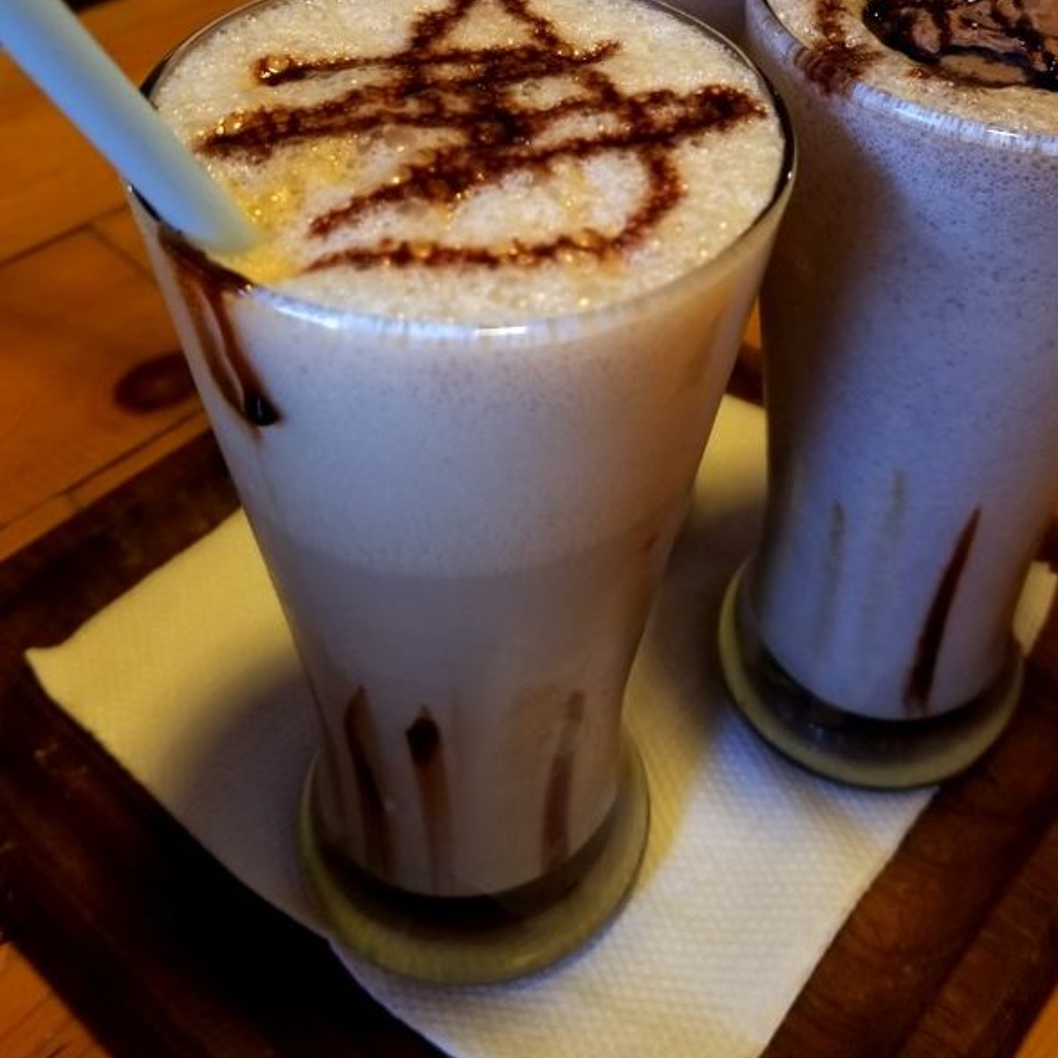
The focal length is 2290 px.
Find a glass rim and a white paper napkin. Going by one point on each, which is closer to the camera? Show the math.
Glass rim: pixel (457, 327), depth ≈ 28.3 cm
White paper napkin: pixel (701, 849), depth ≈ 38.6 cm
Compare the depths: 28.3 < 38.6
Closer: glass rim
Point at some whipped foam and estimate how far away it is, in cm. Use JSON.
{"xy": [473, 143], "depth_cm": 31.9}
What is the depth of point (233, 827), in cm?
38.1
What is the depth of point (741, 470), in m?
0.471
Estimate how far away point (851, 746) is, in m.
0.407
